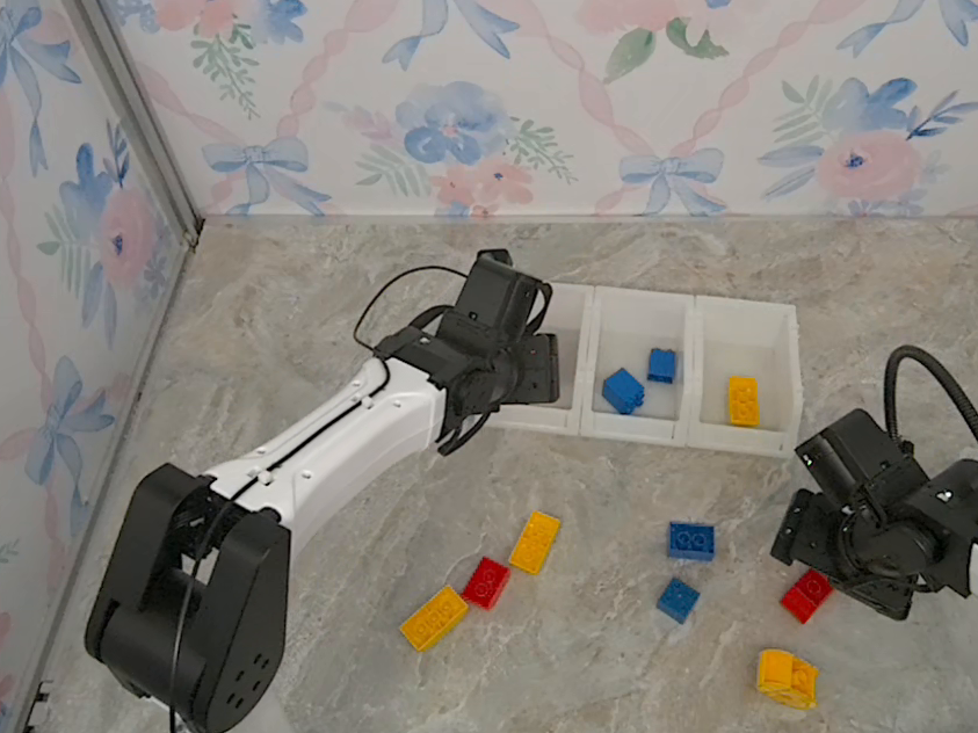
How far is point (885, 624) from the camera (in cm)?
88.1
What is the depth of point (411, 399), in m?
0.60
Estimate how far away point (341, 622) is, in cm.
87.6
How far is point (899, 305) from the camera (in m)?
1.14
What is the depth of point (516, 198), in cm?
123.8
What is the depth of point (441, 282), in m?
1.16
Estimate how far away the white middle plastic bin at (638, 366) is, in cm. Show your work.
Opposite edges: (632, 443), (644, 290)
Real span ≈ 18.7 cm
Apparent span = √((644 - 632)² + (443 - 290)²) = 153 px
Focal length ≈ 870 px
Depth = focal length × real span / apparent span = 870 × 18.7 / 153 = 106.3 cm
